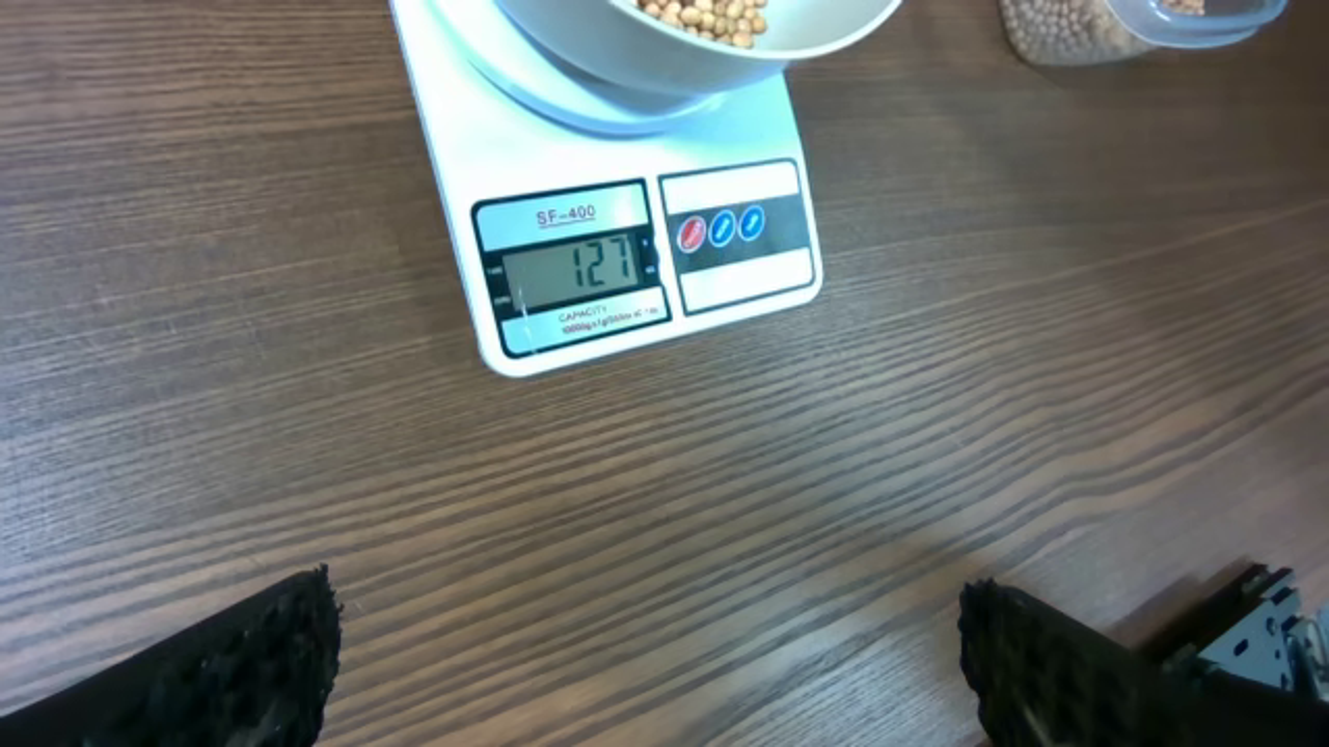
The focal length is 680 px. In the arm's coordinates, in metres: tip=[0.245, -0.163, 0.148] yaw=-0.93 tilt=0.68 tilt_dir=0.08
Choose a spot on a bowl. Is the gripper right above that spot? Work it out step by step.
Bowl: pixel (638, 52)
Going straight down, the gripper lands at: (484, 512)
Error right in the picture ≈ 0.024 m
Error up in the picture ≈ 0.132 m
Picture right, in the arm's axes = (cos(yaw), sin(yaw)) = (cos(-0.93), sin(-0.93)) = (0.598, -0.802)
Picture up, in the arm's axes = (-sin(yaw), cos(yaw)) = (0.802, 0.598)
Move = error right · picture right + error up · picture up = 0.024 · (0.598, -0.802) + 0.132 · (0.802, 0.598) = (0.120, 0.060) m
Goal = tip + move = (0.245, -0.163) + (0.120, 0.060) = (0.365, -0.103) m
Length of the move = √(0.120² + 0.060²) = 0.134 m
Lined up (within 0.02 m)? 0.134 ≥ 0.02, so no
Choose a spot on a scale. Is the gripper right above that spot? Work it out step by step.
Scale: pixel (630, 200)
Going straight down, the gripper lands at: (484, 512)
Error right in the picture ≈ 0.046 m
Error up in the picture ≈ 0.115 m
Picture right, in the arm's axes = (cos(yaw), sin(yaw)) = (cos(-0.93), sin(-0.93)) = (0.598, -0.802)
Picture up, in the arm's axes = (-sin(yaw), cos(yaw)) = (0.802, 0.598)
Move = error right · picture right + error up · picture up = 0.046 · (0.598, -0.802) + 0.115 · (0.802, 0.598) = (0.120, 0.032) m
Goal = tip + move = (0.245, -0.163) + (0.120, 0.032) = (0.365, -0.131) m
Length of the move = √(0.120² + 0.032²) = 0.124 m
Lined up (within 0.02 m)? 0.124 ≥ 0.02, so no
